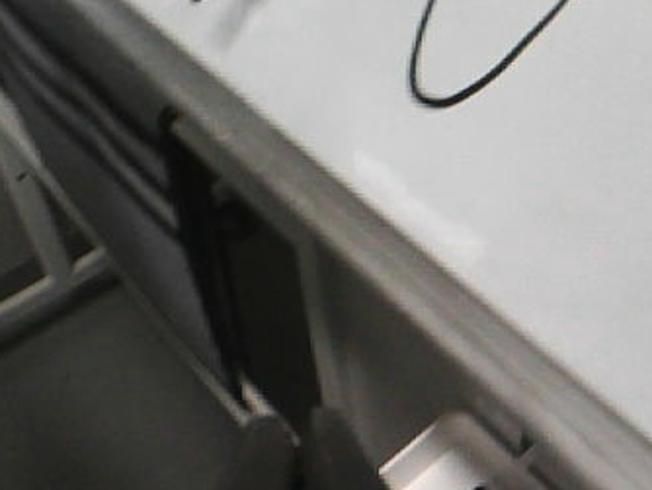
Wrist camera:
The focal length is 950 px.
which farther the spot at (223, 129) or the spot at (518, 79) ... the spot at (223, 129)
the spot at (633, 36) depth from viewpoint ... 26.0cm
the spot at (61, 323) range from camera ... 140.9cm
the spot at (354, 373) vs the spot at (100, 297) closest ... the spot at (354, 373)
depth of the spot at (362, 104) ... 31.4cm
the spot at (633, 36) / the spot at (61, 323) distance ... 125.5cm
